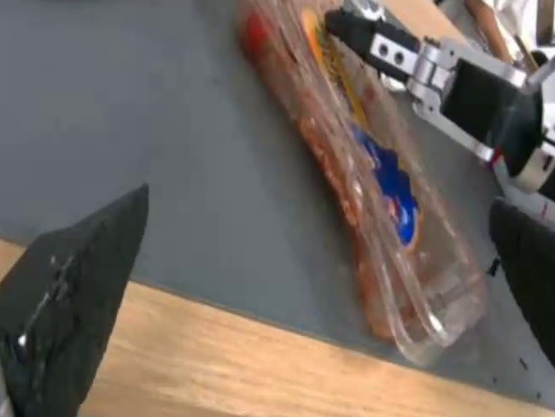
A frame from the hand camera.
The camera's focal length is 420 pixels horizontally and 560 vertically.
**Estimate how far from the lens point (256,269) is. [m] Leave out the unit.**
0.196

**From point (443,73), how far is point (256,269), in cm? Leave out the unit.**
14.4

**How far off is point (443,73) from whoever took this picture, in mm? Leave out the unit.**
245

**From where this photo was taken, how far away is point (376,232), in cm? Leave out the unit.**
21.5

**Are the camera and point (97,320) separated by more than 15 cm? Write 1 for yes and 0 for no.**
0

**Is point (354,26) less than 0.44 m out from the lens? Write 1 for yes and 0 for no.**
1

